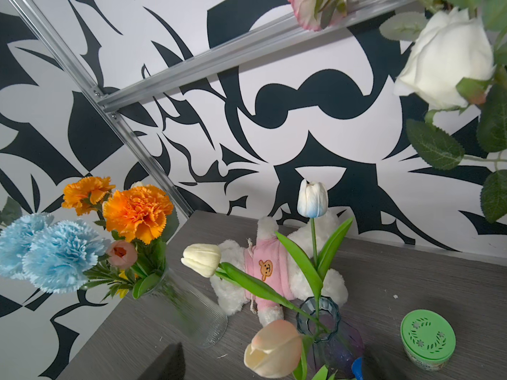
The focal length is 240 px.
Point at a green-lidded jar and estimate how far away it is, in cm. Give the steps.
Pixel: (428, 337)
Endpoints: (410, 358), (443, 317)
Size in the image = √((443 − 410)² + (358 − 317)²) = 53 px
Actual size ≈ 7.3 cm
Depth = focal length × actual size / size in the image = 240 × 7.3 / 53 = 33.1 cm
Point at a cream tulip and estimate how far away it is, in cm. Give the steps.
Pixel: (272, 351)
Endpoints: (255, 335), (297, 365)
Size in the image = √((297 − 255)² + (365 − 335)²) = 52 px
Actual size ≈ 3.5 cm
Depth = focal length × actual size / size in the image = 240 × 3.5 / 52 = 16.2 cm
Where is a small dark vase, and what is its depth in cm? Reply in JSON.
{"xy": [337, 348], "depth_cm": 32.5}
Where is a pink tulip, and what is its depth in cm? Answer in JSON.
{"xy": [121, 252], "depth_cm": 30.7}
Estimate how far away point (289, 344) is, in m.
0.17
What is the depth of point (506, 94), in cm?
16.6
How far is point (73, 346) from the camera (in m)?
0.69
